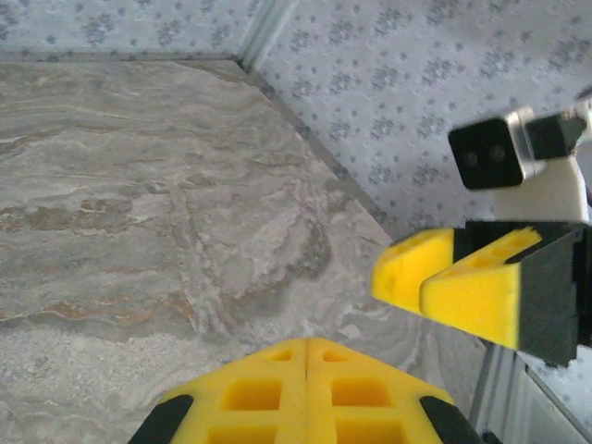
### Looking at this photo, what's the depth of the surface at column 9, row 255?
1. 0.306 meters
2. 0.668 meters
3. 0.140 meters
1.

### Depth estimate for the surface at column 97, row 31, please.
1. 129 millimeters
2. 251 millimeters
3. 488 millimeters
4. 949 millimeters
3.

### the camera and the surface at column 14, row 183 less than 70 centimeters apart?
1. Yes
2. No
1.

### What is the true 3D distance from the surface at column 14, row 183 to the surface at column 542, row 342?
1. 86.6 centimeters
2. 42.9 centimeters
2.

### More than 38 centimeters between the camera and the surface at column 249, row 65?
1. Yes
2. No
1.

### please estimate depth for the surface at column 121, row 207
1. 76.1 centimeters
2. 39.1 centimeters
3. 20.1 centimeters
2.

